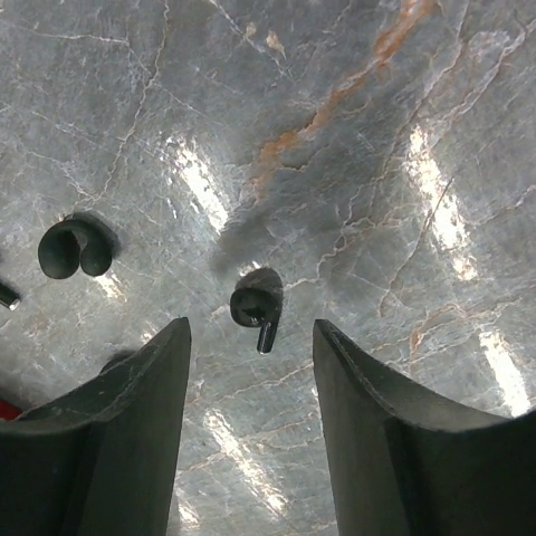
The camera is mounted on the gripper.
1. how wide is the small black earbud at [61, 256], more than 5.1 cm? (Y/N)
N
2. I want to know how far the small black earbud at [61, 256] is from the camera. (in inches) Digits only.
6.4
